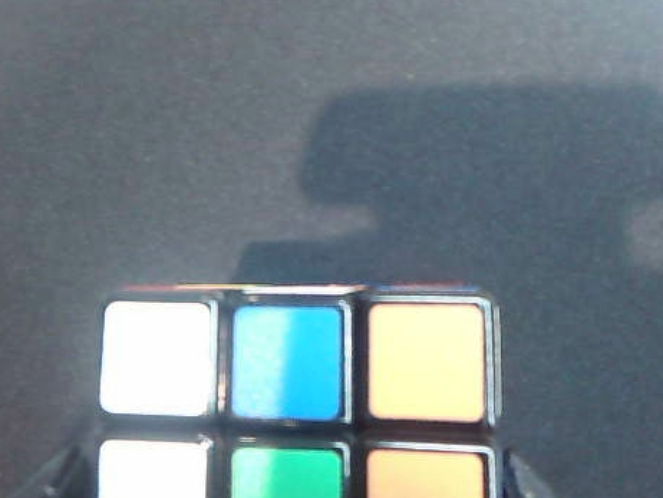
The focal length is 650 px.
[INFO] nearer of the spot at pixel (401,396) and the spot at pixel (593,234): spot at pixel (401,396)
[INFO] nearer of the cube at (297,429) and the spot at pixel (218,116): cube at (297,429)
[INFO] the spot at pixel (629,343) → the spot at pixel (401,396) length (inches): 2.8
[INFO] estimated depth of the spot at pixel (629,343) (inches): 5.3
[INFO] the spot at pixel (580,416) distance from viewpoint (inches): 5.4
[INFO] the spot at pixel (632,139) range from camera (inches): 5.4
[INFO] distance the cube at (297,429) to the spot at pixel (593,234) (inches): 3.2
